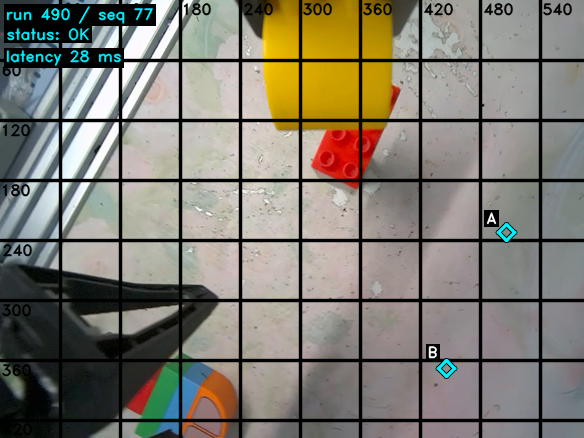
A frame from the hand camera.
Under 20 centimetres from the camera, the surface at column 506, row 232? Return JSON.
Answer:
{"answer": false}
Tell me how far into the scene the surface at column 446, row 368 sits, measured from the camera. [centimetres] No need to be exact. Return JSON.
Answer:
{"answer_cm": 30}
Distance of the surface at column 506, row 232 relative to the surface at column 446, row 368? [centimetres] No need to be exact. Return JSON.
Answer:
{"answer_cm": 14}
